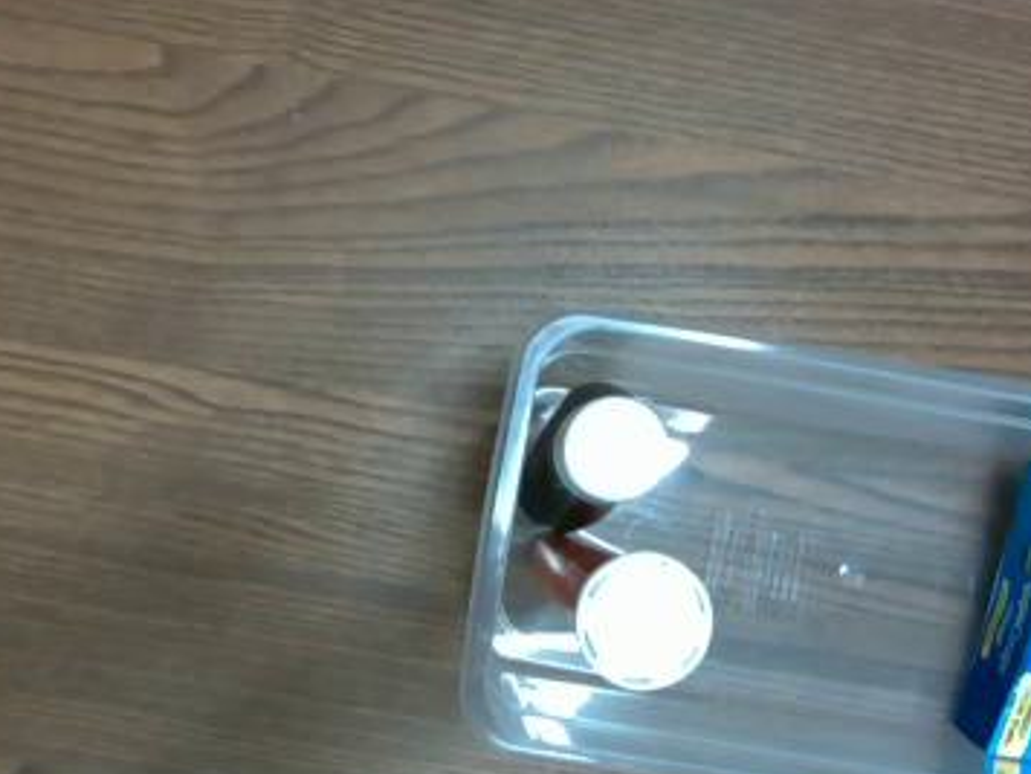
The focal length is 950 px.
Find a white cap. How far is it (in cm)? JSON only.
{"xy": [641, 613], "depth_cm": 23.4}
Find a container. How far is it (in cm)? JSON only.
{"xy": [826, 508], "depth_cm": 38.0}
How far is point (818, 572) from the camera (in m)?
0.380
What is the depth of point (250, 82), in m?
0.365
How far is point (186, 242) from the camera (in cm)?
36.5
